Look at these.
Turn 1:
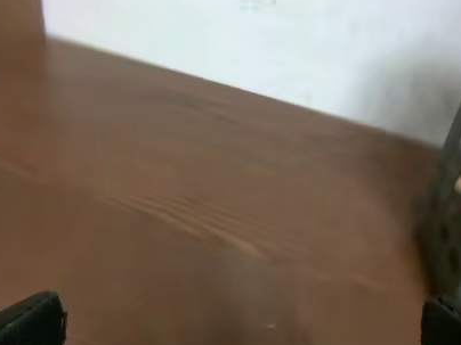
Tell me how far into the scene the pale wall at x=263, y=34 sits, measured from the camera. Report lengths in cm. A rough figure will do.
58
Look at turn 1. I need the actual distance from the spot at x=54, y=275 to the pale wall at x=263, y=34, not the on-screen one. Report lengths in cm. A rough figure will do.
46
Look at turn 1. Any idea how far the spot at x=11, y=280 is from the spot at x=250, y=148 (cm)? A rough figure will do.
30
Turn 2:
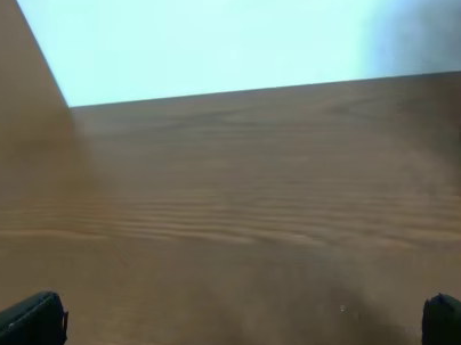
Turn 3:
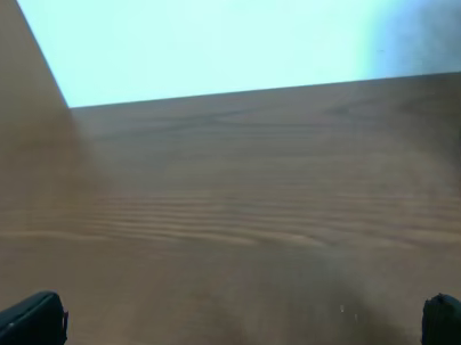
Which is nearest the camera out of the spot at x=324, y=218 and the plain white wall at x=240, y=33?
spot at x=324, y=218
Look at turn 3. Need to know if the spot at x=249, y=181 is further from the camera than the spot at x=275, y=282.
Yes
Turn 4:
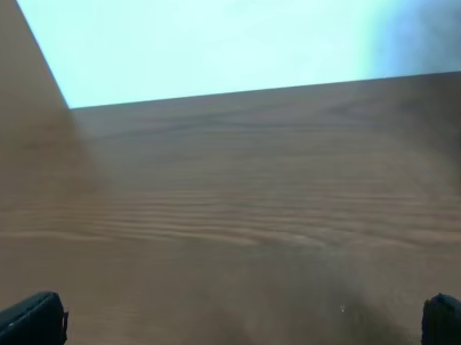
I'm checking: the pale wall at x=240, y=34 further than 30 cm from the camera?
Yes
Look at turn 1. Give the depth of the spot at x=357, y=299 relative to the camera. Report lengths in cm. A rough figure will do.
31
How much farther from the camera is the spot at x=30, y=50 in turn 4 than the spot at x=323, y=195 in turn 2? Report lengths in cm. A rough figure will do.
29
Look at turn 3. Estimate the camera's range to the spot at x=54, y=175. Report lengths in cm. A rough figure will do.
53
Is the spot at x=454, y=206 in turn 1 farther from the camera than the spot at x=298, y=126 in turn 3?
No
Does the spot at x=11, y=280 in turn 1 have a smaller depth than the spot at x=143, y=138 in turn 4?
Yes
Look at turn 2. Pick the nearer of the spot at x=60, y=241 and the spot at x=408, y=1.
spot at x=60, y=241
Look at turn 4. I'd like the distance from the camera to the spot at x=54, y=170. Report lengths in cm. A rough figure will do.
55
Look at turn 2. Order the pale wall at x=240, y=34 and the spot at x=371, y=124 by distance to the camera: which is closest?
spot at x=371, y=124
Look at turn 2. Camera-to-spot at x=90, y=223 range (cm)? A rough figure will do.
42
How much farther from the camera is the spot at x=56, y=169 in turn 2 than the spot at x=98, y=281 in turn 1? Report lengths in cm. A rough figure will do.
26
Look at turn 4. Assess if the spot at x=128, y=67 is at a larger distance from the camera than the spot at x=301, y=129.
Yes
